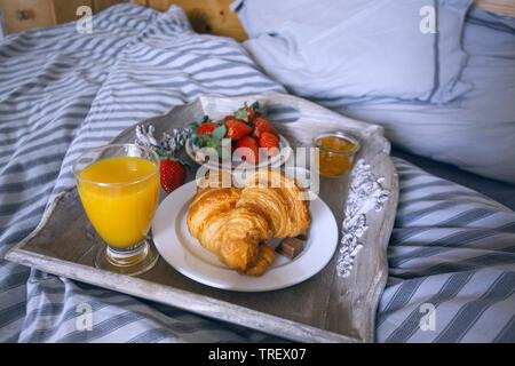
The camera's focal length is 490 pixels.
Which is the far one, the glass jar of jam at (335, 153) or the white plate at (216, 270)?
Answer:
The glass jar of jam.
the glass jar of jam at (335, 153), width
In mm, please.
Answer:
55 mm.
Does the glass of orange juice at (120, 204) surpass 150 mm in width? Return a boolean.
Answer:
False
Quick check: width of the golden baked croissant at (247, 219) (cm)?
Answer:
12.6 cm.
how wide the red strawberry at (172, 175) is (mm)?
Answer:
29 mm.
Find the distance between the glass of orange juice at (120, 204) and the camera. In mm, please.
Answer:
470 mm.
